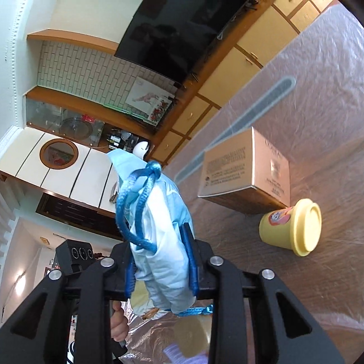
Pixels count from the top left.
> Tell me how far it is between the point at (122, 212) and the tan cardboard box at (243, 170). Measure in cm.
Roughly 7.6 cm in a straight line.
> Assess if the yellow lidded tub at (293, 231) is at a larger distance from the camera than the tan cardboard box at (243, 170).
no
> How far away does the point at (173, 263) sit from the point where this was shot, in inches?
The depth is 3.1 in.
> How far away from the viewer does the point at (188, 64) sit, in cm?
The camera is 129.7 cm from the point at (188, 64).
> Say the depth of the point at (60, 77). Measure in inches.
Around 57.4 in.
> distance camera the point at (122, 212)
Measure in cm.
7.7 cm, roughly.
